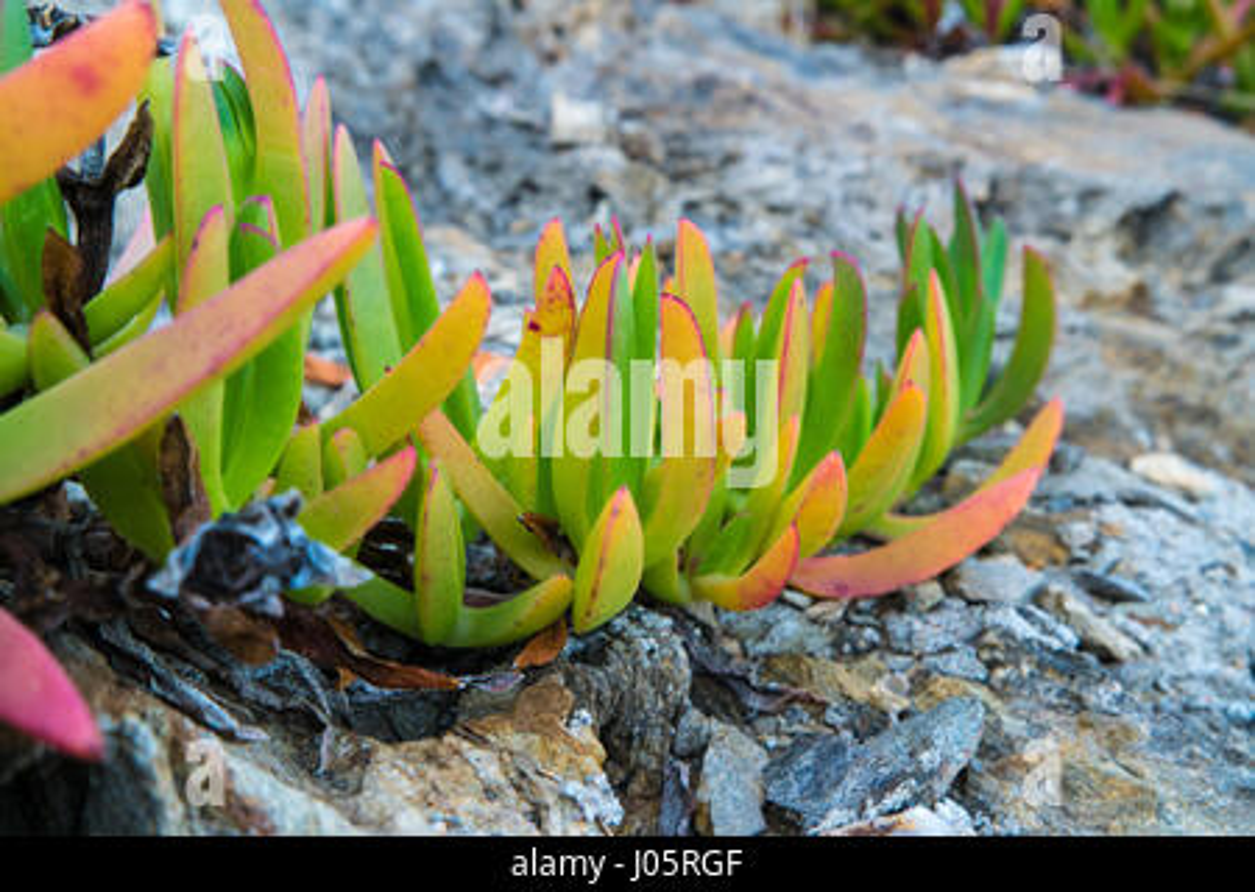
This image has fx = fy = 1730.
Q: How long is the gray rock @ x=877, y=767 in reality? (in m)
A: 0.059
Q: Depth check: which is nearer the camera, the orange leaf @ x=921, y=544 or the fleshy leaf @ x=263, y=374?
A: fleshy leaf
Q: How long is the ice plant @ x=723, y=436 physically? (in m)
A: 0.205
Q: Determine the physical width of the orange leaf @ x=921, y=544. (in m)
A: 0.014
